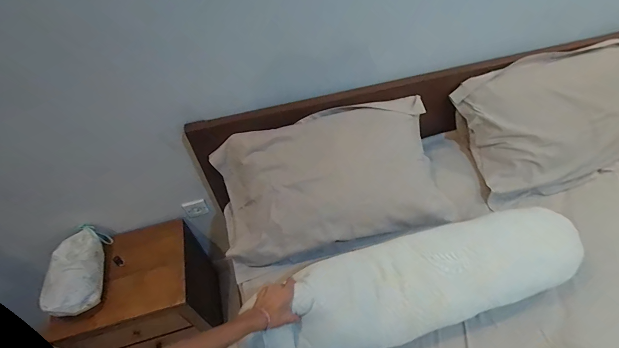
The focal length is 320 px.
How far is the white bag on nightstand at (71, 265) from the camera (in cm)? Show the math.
Edge pixels: (86, 225), (66, 316)
True size ~ 29.9 cm
Size in the image = sqrt((86 - 66)**2 + (316 - 225)**2) = 93 px
Distance from the camera = focal length * true size / size in the image = 320 * 29.9 / 93 = 102.9 cm
